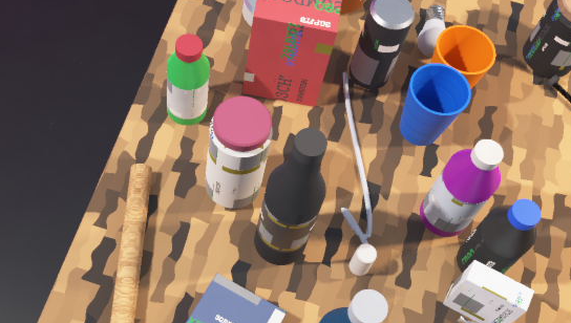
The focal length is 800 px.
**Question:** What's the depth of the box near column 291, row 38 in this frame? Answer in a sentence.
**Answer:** The z-distance from the camera to the box near column 291, row 38 is 90.5 centimeters.

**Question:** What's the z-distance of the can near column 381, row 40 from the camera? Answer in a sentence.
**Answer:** The depth at the can near column 381, row 40 is 94.9 centimeters.

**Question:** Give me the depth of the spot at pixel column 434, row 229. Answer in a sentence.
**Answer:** The spot at pixel column 434, row 229 appears at a camera distance of 94.8 centimeters.

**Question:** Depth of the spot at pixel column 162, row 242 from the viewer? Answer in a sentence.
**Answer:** In camera coordinates, the spot at pixel column 162, row 242 has a depth of 90.5 centimeters.

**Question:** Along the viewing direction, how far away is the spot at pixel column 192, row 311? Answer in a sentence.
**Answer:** The estimated depth of the spot at pixel column 192, row 311 from the camera is 84.5 centimeters.

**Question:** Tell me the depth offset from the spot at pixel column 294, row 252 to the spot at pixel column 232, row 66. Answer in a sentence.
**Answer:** The extra depth of the spot at pixel column 232, row 66 over the spot at pixel column 294, row 252 is 15.1 centimeters.

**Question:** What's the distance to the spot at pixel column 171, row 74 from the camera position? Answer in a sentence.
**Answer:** The spot at pixel column 171, row 74 appears at a camera distance of 90.3 centimeters.

